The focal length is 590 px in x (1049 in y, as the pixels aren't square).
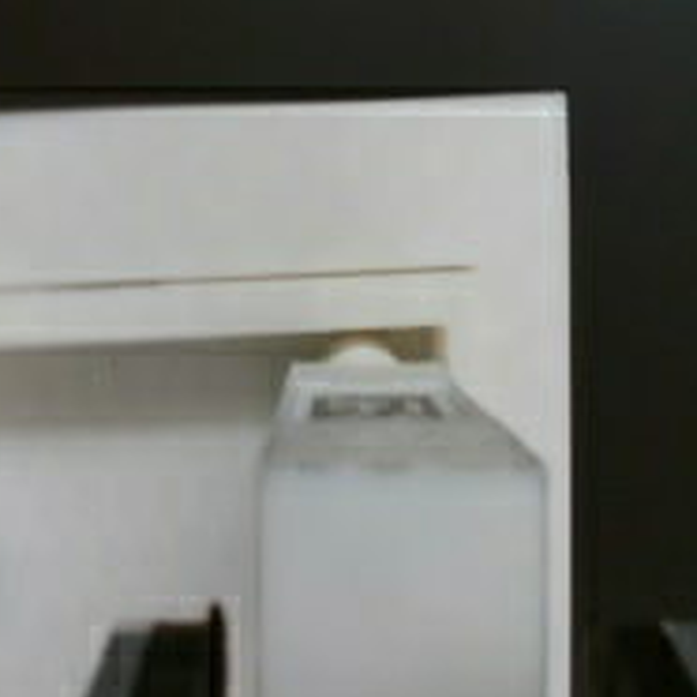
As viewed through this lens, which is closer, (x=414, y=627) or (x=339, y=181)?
(x=414, y=627)

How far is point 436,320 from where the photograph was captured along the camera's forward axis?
0.419 ft

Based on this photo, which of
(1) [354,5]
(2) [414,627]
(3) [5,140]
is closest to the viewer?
(2) [414,627]

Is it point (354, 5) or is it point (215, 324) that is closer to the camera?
point (215, 324)

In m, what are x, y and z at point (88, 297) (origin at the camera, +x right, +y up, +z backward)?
(-0.054, 0.006, -0.126)

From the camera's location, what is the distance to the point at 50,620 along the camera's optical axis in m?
0.155

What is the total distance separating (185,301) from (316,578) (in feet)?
0.243

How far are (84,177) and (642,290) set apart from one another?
13.7 cm

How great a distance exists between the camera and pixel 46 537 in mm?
154

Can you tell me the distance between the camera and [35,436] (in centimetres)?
15.3

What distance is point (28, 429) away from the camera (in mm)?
153

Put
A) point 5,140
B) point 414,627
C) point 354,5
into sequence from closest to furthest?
point 414,627 → point 5,140 → point 354,5

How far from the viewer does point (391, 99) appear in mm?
153

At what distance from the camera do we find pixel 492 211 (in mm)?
127

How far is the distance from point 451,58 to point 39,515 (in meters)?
0.124

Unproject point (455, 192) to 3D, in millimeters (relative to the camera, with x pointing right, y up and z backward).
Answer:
(23, 19, -127)

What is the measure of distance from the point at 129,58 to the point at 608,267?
0.418 feet

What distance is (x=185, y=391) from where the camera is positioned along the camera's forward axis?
0.504 feet

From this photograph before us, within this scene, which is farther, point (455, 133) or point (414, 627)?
point (455, 133)

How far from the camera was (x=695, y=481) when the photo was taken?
0.159 metres

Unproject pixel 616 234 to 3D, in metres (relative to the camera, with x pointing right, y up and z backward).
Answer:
(0.071, 0.017, -0.156)

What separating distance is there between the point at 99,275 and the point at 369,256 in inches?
2.22
